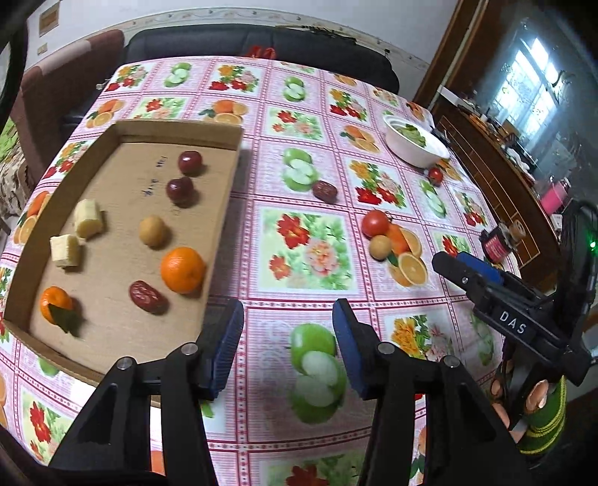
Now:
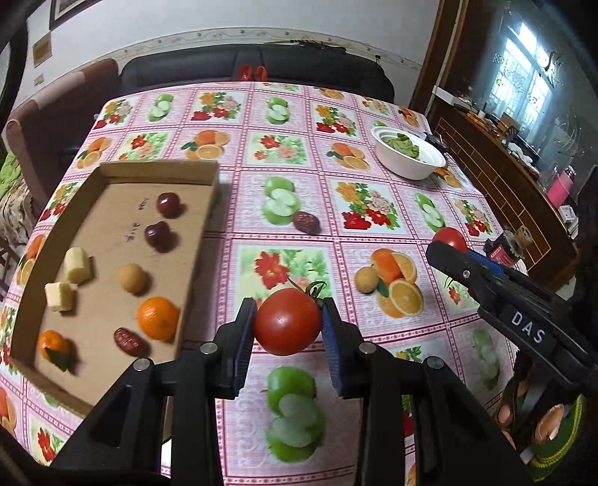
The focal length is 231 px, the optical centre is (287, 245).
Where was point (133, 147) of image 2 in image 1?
[148, 109]
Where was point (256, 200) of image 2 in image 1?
[277, 168]
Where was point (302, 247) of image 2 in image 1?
[321, 214]
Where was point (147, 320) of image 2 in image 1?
[172, 270]
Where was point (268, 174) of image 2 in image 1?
[286, 145]
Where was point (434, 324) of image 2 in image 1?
[437, 297]
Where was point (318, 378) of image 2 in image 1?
hidden
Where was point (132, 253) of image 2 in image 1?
[151, 207]
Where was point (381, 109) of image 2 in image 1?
[390, 100]
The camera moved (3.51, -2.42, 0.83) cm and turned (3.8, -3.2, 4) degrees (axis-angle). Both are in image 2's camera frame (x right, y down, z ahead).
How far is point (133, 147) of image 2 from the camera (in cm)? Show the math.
Match in image 1: (148, 109)
Lens distortion: too large to triangulate
Depth ≈ 32.1 cm
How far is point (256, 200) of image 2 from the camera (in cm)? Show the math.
Match in image 1: (277, 168)
Lens distortion: small
Without the rotation = (277, 168) rotated by (-3.8, 3.2, -4) degrees = (285, 185)
Parallax in x = 285 - 256 = 29 px
Pixels from centre = 285 - 287 = -2 px
Depth = (focal length · move right - pixels from centre · move ahead) / parallax = (231 · 3.51 - (-2) · 0.83) / 29 = (810.81 - (-1.66)) / 29 = 812.47 / 29 = 28.0 cm
